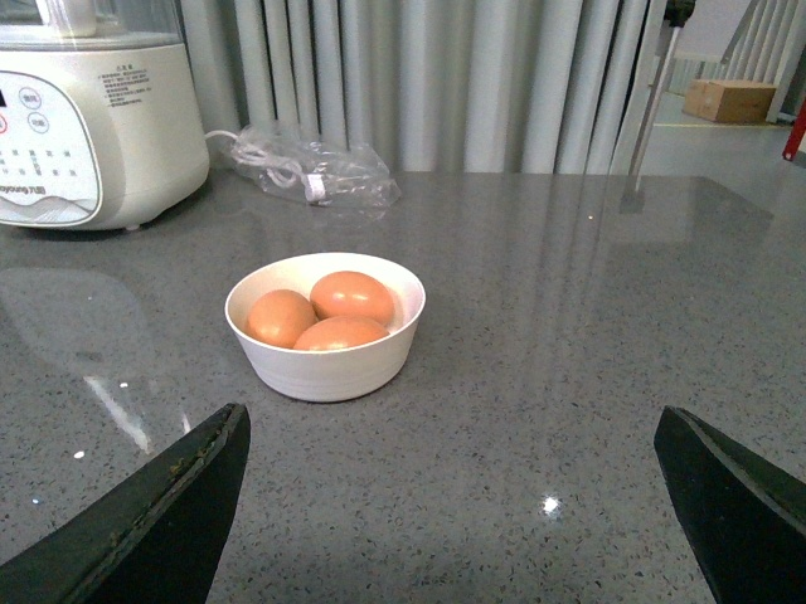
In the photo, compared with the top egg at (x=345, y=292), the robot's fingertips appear lower.
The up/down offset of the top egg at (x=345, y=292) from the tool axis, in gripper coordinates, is 9cm down.
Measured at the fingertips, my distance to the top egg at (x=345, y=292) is 23cm.
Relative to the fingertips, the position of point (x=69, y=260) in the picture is higher.
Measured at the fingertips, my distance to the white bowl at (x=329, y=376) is 18cm.
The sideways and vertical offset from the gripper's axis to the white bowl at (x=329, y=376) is 5cm left and 10cm down.
